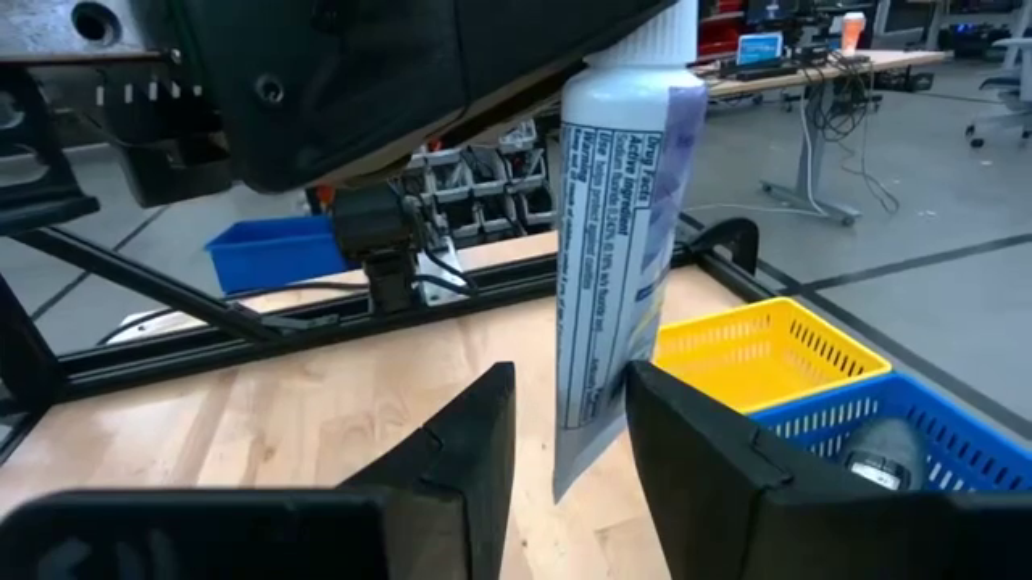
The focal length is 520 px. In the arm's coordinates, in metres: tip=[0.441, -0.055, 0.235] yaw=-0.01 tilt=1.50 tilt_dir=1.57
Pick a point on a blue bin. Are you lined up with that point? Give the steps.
Blue bin: at (976, 461)
Where the gripper would land if lowered straight down: (569, 381)
Error right in the picture ≈ 0.242 m
Error up in the picture ≈ 0.146 m, ignoring height (the point only appears below the landing spot because of the viewpoint)
Picture right, in the arm's axes = (cos(yaw), sin(yaw)) = (cos(-0.01), sin(-0.01)) = (1.000, -0.010)
Picture up, in the arm's axes = (-sin(yaw), cos(yaw)) = (0.010, 1.000)
Move = error right × picture right + error up × picture up = 0.242 × (1.000, -0.010) + 0.146 × (0.010, 1.000) = (0.243, 0.144) m
Target = tip + move = (0.441, -0.055) + (0.243, 0.144) = (0.684, 0.089) m
Length of the move = √(0.243² + 0.144²) = 0.282 m
Lined up (within 0.02 m)? 0.282 ≥ 0.02, so no
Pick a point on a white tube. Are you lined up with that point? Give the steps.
White tube: at (636, 97)
Where the gripper would land if lowered straight down: (569, 381)
Error right in the picture ≈ 0.014 m
Error up in the picture ≈ -0.011 m, ignoring height (the point only appears above the landing spot because of the viewpoint)
Picture right, in the arm's axes = (cos(yaw), sin(yaw)) = (cos(-0.01), sin(-0.01)) = (1.000, -0.010)
Picture up, in the arm's axes = (-sin(yaw), cos(yaw)) = (0.010, 1.000)
Move = error right × picture right + error up × picture up = 0.014 × (1.000, -0.010) + (-0.011) × (0.010, 1.000) = (0.014, -0.011) m
Target = tip + move = (0.441, -0.055) + (0.014, -0.011) = (0.455, -0.066) m
Length of the move = √(0.014² + (-0.011)²) = 0.018 m
Lined up (within 0.02 m)? 0.018 < 0.02, so yes
